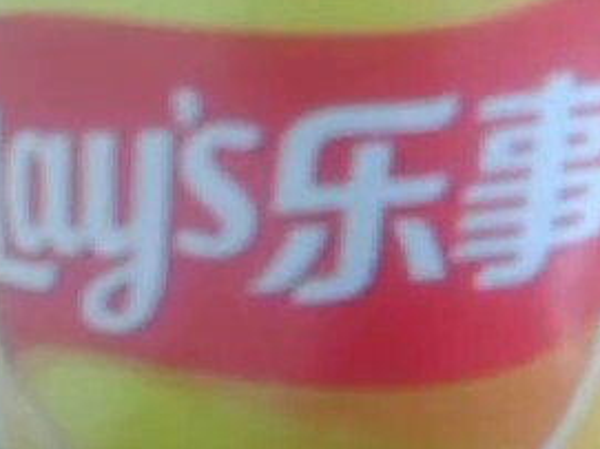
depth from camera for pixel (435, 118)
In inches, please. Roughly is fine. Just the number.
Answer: 3
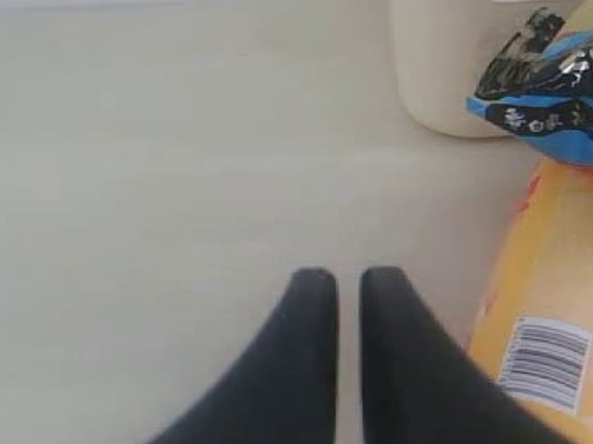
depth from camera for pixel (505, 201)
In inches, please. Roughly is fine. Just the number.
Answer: 17
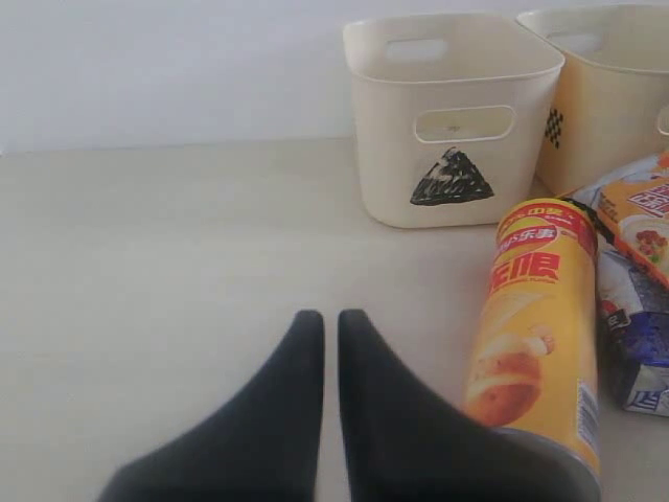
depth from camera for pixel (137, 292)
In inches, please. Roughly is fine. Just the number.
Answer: 17
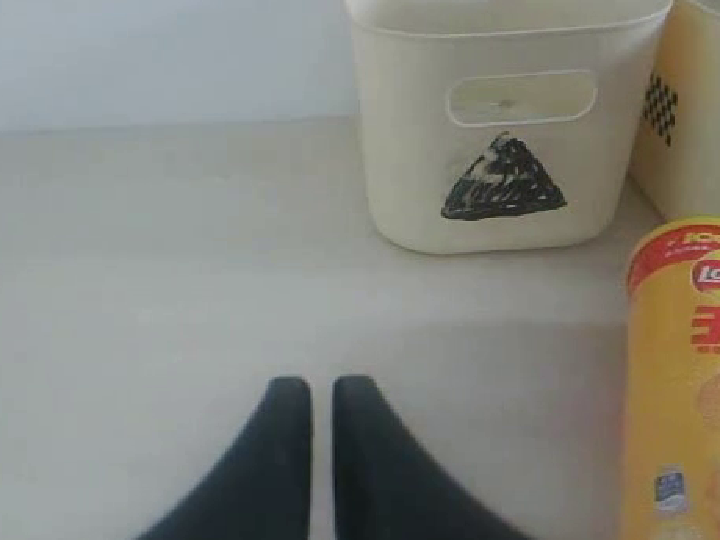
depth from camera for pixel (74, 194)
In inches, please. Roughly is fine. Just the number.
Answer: 22
